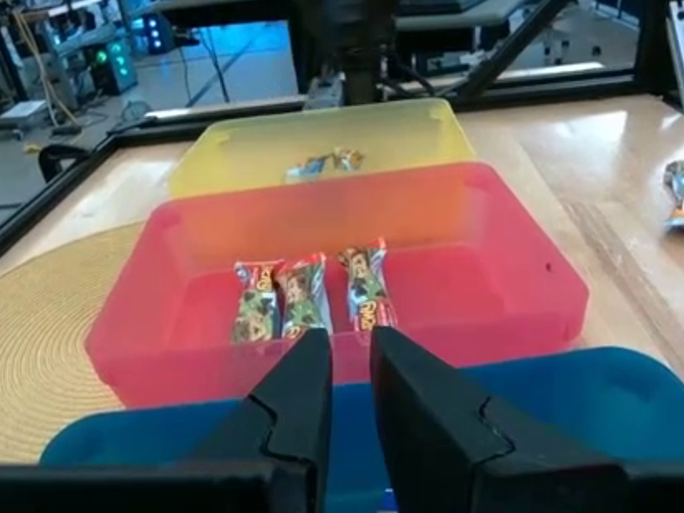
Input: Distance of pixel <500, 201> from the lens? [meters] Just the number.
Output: 0.388
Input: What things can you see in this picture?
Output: There are yellow, pink and blue plastic bins, several small wrapped snacks, a round woven mat, a wooden table and black gripper fingers, with lab equipment behind.
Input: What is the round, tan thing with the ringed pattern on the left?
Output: It looks like a round woven placemat.
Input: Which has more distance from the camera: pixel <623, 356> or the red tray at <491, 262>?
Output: red tray at <491, 262>
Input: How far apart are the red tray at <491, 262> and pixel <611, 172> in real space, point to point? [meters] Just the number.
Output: 0.207
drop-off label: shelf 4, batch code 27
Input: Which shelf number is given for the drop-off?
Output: Shelf 4
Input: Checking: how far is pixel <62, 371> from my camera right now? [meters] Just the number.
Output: 0.355
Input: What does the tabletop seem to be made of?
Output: Light-coloured wood
